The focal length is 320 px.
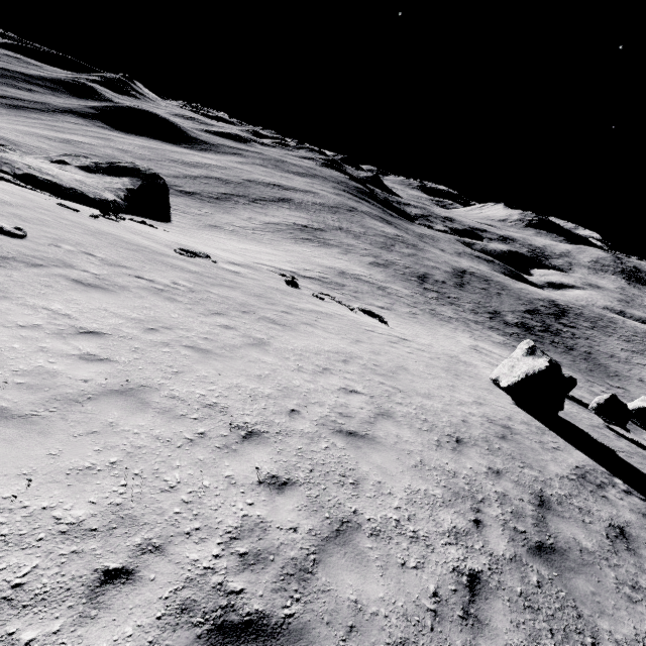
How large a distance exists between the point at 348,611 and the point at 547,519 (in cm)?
578

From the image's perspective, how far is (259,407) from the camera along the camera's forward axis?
6.66m

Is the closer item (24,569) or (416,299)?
(24,569)

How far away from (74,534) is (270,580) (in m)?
2.11

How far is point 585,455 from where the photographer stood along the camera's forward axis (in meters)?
11.2

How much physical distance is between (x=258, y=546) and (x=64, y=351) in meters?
4.84

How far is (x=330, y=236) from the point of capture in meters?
57.8

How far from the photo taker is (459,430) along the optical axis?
9.27 m

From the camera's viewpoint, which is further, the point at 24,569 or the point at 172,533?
the point at 172,533

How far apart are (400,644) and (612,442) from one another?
603 inches

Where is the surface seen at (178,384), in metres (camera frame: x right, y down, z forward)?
(-2.82, 1.19, 6.29)

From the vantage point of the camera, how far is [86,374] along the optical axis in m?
5.49

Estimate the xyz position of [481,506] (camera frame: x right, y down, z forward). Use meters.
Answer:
(3.27, 3.76, 6.64)

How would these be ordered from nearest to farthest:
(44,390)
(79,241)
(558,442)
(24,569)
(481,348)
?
(24,569) → (44,390) → (558,442) → (79,241) → (481,348)

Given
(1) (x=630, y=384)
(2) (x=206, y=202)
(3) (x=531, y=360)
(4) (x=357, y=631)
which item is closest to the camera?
(4) (x=357, y=631)

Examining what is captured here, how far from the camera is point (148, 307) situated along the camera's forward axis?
916cm

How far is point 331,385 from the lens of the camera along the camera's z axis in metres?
8.93

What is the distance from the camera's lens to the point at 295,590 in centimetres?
373

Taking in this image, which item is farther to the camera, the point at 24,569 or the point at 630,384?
the point at 630,384

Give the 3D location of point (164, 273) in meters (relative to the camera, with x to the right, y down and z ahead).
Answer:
(-6.28, -1.97, 12.76)

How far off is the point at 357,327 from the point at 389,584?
39.9 feet

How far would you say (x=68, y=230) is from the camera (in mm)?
13164

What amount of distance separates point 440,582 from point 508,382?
11.0 meters
